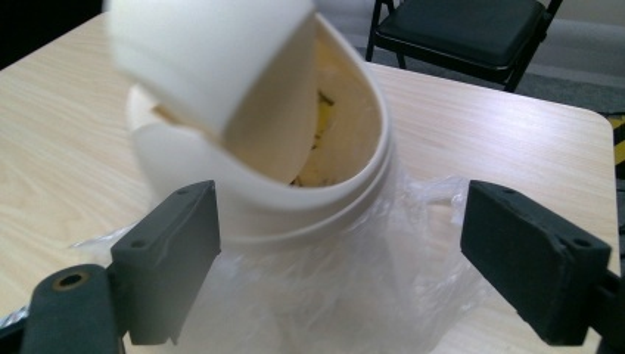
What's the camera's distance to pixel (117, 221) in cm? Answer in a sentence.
The range from the camera to pixel (117, 221) is 31.0 cm.
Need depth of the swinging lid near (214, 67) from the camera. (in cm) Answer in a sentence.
In this image, the depth of the swinging lid near (214, 67) is roughly 11.4 cm.
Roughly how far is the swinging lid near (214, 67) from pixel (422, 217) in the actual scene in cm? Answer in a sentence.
The estimated distance from pixel (422, 217) to the swinging lid near (214, 67) is 22.8 cm.
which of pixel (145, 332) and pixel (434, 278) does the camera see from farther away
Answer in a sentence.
Of the two, pixel (145, 332) and pixel (434, 278), the farther is pixel (434, 278).
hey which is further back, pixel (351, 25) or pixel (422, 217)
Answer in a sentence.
In terms of distance to the camera, between pixel (351, 25) and pixel (422, 217) the larger belongs to pixel (351, 25).
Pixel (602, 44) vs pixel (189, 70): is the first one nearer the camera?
No
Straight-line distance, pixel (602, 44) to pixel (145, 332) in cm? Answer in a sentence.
The actual distance between pixel (602, 44) and pixel (145, 332) is close to 184.9 cm.
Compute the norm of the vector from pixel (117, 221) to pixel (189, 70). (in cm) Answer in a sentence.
The distance from pixel (117, 221) to pixel (189, 70) is 25.9 cm.
